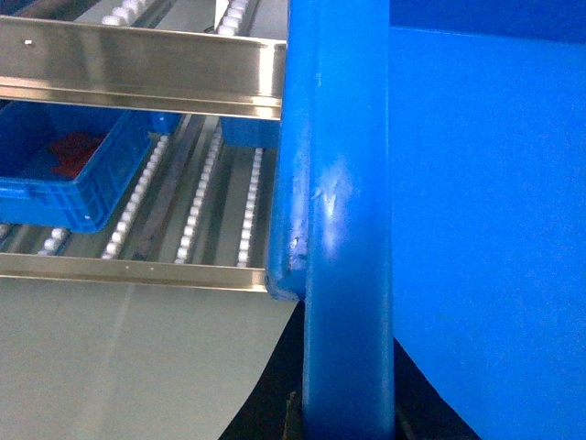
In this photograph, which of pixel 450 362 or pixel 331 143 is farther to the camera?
pixel 450 362

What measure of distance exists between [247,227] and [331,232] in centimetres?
93.0

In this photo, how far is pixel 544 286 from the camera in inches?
9.09

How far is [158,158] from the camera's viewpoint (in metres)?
1.183

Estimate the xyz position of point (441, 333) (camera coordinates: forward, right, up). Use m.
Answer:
(0.215, 0.082, -0.061)

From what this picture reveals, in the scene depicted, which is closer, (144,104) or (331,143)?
(331,143)

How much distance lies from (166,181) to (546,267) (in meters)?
1.025

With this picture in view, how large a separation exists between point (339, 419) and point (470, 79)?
0.264 metres

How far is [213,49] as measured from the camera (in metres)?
0.424

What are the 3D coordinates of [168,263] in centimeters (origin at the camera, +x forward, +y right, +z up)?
(90.6, -32.7, -8.6)

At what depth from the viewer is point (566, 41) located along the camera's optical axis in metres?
0.272

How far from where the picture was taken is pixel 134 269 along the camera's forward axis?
2.972ft

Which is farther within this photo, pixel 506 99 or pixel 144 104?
pixel 144 104

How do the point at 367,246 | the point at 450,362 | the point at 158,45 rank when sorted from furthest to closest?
the point at 158,45 > the point at 450,362 > the point at 367,246

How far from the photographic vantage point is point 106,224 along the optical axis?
1.023 m

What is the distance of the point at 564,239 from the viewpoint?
0.788ft

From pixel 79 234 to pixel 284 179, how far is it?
1081mm

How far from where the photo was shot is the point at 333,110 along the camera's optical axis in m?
0.070

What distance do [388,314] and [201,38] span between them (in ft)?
1.432

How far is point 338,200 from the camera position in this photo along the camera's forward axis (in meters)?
0.068

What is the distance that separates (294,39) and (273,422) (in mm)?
74

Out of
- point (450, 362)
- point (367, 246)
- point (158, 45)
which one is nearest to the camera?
point (367, 246)

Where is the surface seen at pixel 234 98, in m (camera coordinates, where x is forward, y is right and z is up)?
(0.469, -0.084, 0.165)
